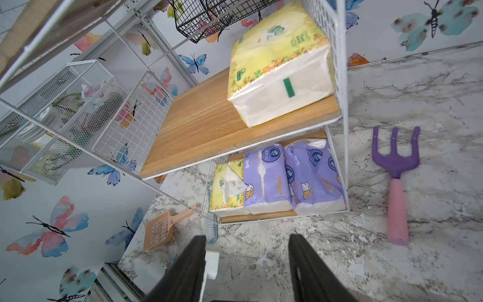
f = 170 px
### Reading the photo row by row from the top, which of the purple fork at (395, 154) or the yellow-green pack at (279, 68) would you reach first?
the yellow-green pack

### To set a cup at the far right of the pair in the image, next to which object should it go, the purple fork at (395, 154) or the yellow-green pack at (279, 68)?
the purple fork

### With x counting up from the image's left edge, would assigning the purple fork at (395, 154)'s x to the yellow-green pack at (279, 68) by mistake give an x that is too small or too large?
too large

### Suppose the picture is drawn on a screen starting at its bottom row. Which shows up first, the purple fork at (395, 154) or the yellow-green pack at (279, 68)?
the purple fork

